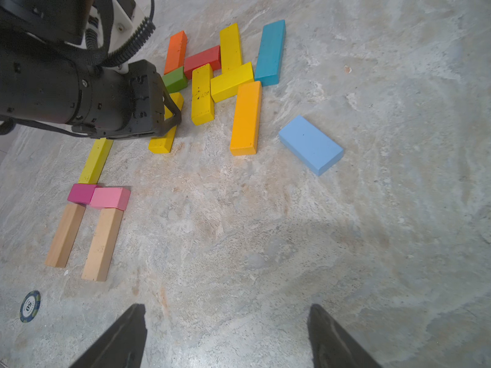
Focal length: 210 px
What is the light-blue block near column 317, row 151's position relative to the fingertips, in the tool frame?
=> Right by 3.5 in, up by 1.3 in and forward by 5.3 in
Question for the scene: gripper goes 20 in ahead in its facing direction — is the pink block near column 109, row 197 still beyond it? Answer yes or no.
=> No
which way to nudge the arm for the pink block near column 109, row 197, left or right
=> Left
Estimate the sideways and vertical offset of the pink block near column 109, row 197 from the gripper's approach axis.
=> Left by 6.7 in and down by 2.0 in
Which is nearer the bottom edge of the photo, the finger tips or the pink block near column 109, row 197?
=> The finger tips
